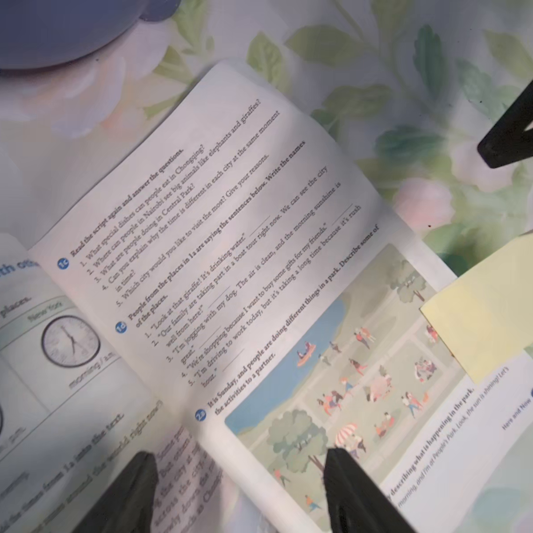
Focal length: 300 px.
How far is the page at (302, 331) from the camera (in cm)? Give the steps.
Actual size ≈ 27.0 cm
Endpoints: (137, 149), (465, 510)
Size in the image = √((465 − 137)² + (510 − 149)²) = 488 px
Distance = focal length × actual size / size in the image = 300 × 27.0 / 488 = 16.6 cm
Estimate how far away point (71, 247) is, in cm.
16.5
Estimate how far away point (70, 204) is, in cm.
16.7
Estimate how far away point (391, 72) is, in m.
0.194
